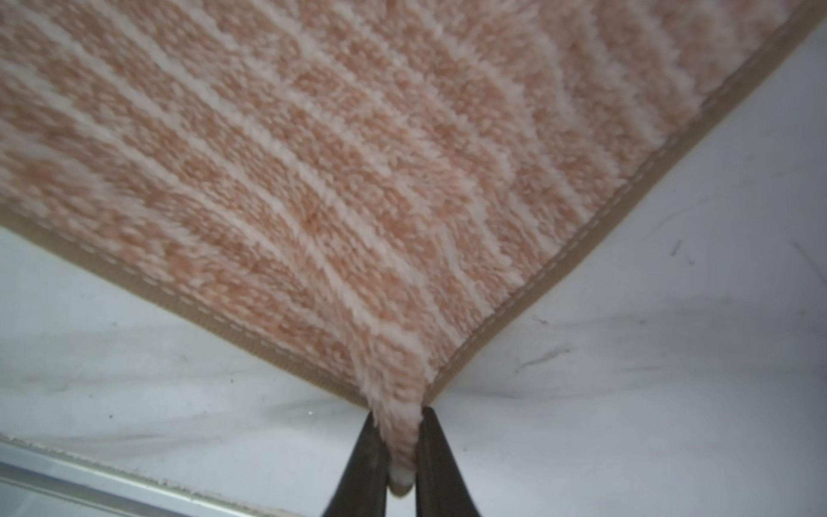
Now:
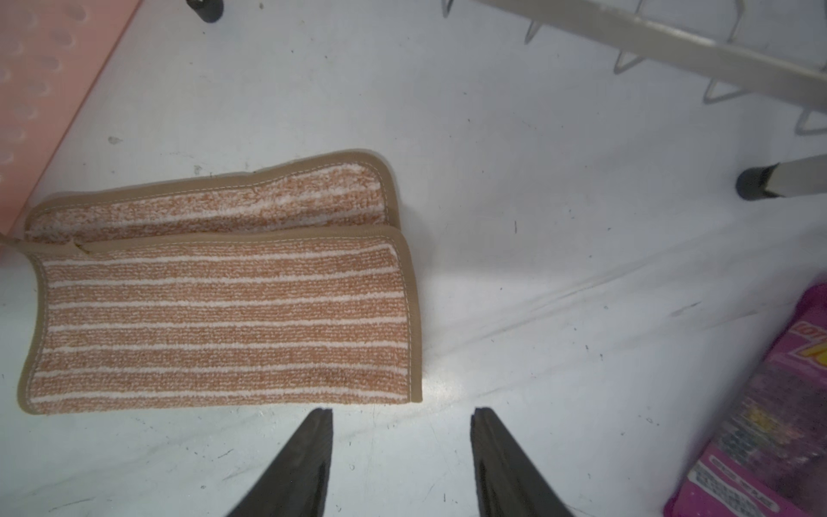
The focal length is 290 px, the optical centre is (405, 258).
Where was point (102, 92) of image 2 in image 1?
out of view
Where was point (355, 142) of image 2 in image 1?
out of view
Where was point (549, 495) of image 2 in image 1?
on the gripper
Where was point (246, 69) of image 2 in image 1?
out of view
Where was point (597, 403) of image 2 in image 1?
out of view
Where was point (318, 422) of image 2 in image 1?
on the gripper
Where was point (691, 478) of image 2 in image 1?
out of view
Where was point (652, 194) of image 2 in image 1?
out of view
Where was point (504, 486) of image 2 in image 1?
on the gripper
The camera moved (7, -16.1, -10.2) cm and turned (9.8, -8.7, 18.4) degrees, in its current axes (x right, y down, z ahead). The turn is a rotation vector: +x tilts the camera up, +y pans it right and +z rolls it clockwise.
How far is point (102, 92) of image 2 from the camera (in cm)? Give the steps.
Match in image 1: out of view, so can't triangulate
Depth ~ 17.6 cm
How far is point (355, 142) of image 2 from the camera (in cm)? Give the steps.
Match in image 1: out of view, so can't triangulate
Depth ~ 16.7 cm
